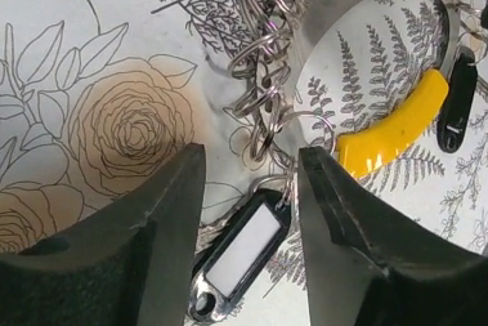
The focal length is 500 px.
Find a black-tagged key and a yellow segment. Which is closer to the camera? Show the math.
Black-tagged key: pixel (236, 258), depth ≈ 16.2 cm
Yellow segment: pixel (365, 151), depth ≈ 19.7 cm
Comparison: 16.2 < 19.7
Closer to the camera: black-tagged key
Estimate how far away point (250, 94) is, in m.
0.164
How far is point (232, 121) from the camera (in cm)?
16.1
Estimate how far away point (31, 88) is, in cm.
12.1
